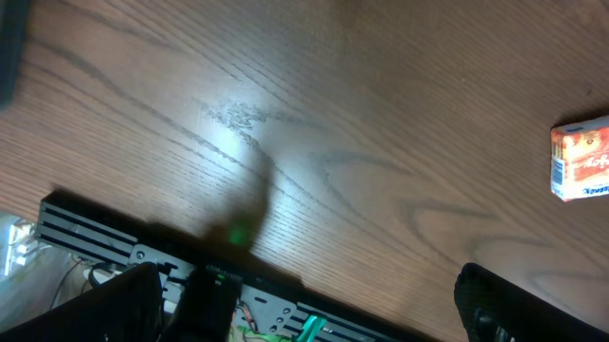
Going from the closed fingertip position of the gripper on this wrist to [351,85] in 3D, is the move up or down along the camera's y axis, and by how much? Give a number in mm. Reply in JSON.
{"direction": "up", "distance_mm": 113}

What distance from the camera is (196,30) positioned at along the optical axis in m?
0.26

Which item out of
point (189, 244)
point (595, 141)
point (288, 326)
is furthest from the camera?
point (288, 326)

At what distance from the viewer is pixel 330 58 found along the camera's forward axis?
10.68 inches

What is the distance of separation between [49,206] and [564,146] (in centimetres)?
51.8

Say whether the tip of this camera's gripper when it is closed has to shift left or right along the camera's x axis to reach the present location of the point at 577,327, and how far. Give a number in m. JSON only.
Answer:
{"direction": "right", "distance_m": 0.052}

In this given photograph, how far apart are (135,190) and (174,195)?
1.66 inches

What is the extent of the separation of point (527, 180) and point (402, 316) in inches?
9.40

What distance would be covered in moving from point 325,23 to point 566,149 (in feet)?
0.81

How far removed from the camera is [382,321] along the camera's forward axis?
427 mm

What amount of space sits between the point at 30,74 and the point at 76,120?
0.05m

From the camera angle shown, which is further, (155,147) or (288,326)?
(288,326)

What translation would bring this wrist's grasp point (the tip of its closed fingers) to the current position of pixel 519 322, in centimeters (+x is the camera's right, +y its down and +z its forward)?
(4.8, 0.0, -2.8)

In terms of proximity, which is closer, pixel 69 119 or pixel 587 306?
pixel 69 119

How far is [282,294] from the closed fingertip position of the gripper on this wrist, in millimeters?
304

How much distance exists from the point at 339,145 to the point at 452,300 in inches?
10.81

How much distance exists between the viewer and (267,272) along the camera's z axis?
1.271ft

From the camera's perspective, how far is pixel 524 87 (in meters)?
0.28

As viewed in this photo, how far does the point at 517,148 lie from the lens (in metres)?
0.31

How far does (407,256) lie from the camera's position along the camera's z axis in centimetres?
37.3

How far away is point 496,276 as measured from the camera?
3.15 inches

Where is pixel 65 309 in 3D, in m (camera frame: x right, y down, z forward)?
(-0.051, 0.029, 0.064)

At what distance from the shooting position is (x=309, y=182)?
329 millimetres

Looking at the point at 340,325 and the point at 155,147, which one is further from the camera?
the point at 340,325

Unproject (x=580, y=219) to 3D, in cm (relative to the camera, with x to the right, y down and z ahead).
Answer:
(31.3, 5.5, 34.8)

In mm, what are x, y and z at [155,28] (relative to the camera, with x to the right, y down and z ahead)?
(-128, -122, 261)

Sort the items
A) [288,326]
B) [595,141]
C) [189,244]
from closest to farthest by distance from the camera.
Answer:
[595,141]
[189,244]
[288,326]
